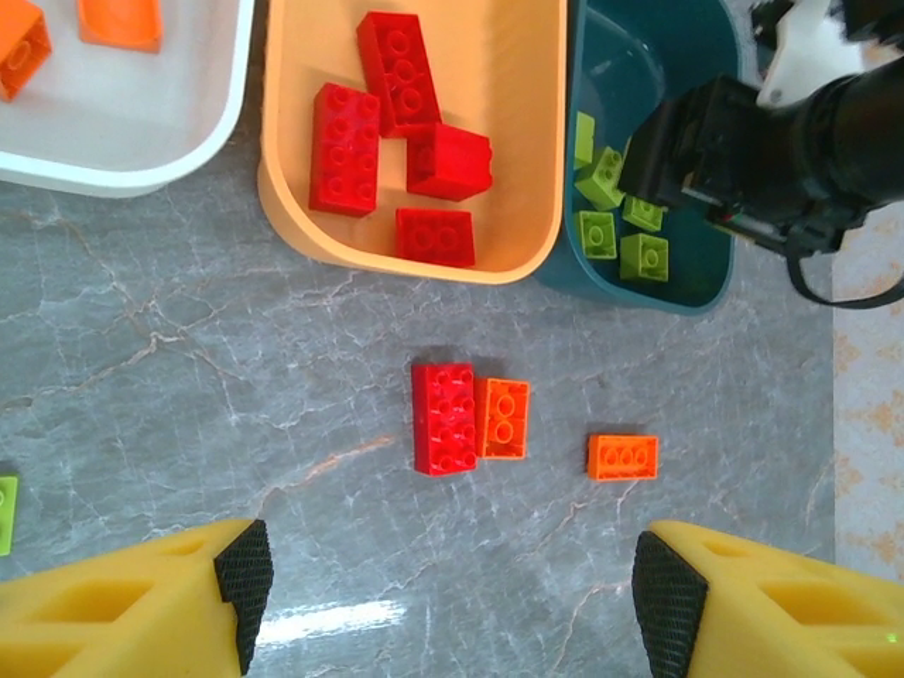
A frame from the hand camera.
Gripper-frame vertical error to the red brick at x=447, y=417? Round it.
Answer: The gripper's vertical error to the red brick at x=447, y=417, expressed in its own frame, is 11 cm down.
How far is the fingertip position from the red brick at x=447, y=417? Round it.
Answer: Straight-line range from the fingertips to the red brick at x=447, y=417: 23 cm.
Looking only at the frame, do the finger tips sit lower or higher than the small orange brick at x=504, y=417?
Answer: In the frame, the finger tips appear lower than the small orange brick at x=504, y=417.
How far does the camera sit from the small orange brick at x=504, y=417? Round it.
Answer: The small orange brick at x=504, y=417 is at a depth of 34 cm.
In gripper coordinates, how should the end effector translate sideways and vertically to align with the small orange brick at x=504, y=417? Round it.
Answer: The sideways and vertical offset from the gripper's axis to the small orange brick at x=504, y=417 is 3 cm right and 12 cm down.
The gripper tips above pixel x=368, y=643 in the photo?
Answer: Yes.
